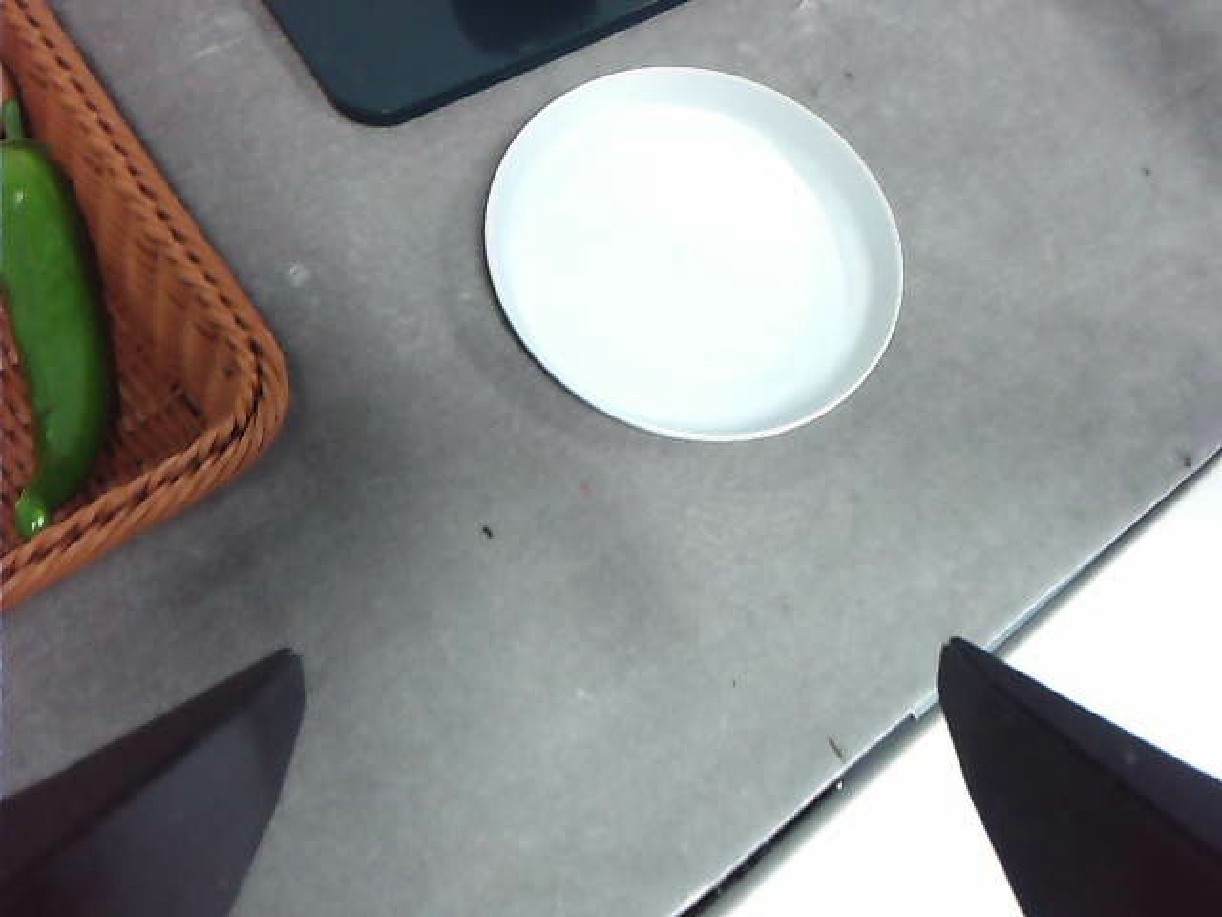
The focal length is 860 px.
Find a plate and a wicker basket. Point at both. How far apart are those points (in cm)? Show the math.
Plate: pixel (694, 243), depth ≈ 39.9 cm
Wicker basket: pixel (197, 354), depth ≈ 31.1 cm
Difference in the image plane ≈ 19.4 cm
Depth difference = 39.9 - 31.1 = 8.8 cm
Straight-line distance = √(difference in the image plane² + depth difference²) = √(19.4² + 8.8²) = 21.3 cm
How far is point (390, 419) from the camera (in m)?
0.35
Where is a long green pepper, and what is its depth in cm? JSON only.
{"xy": [48, 272], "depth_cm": 31.2}
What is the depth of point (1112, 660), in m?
0.37
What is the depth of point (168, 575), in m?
0.32
